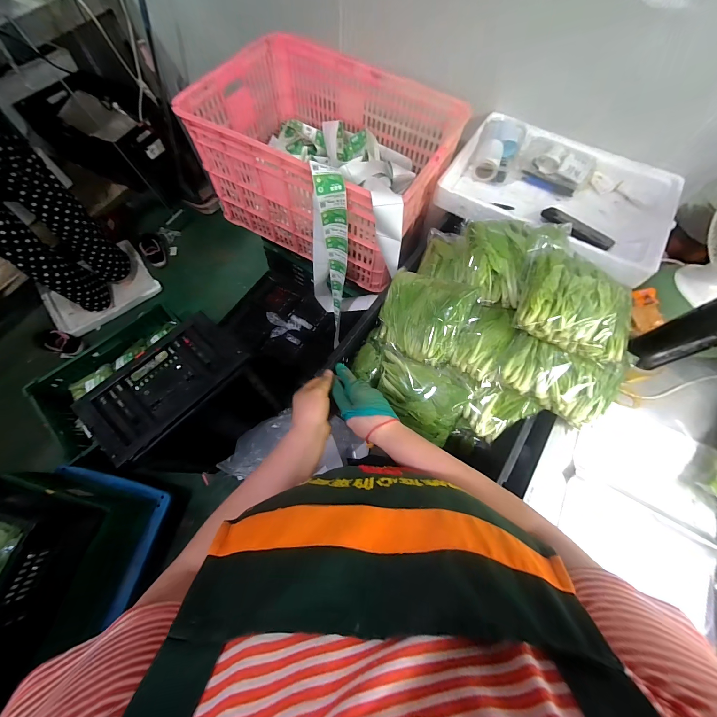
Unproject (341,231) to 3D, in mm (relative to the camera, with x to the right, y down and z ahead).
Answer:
(-40, -296, 709)

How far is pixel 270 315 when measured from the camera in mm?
1370

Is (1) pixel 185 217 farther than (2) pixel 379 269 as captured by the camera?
Yes

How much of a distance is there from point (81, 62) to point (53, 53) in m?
0.124

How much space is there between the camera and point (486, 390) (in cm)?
59.1

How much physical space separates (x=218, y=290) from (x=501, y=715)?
5.820 feet

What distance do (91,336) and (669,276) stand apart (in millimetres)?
2162

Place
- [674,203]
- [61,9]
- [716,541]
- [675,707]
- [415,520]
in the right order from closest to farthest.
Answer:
[675,707], [415,520], [716,541], [674,203], [61,9]

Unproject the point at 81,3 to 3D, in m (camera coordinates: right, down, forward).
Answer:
(-0.978, -1.257, 1.076)

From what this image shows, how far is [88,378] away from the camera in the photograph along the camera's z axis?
1289 millimetres

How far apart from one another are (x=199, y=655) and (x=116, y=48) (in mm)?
1997

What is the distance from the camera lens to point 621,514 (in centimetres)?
52.9

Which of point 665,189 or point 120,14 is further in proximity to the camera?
point 120,14

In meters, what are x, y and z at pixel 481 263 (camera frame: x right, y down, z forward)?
(0.245, -0.188, 0.604)

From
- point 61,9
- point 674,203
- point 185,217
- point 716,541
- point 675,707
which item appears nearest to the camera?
point 675,707

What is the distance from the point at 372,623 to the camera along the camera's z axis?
0.183 meters

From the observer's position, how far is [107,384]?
80.6 centimetres

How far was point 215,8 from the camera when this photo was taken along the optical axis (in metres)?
1.139

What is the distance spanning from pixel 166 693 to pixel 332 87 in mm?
1170

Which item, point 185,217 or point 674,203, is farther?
point 185,217

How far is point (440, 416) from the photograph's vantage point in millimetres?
589

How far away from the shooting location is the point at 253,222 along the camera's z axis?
92.6cm

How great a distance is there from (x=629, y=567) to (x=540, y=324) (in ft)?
1.386
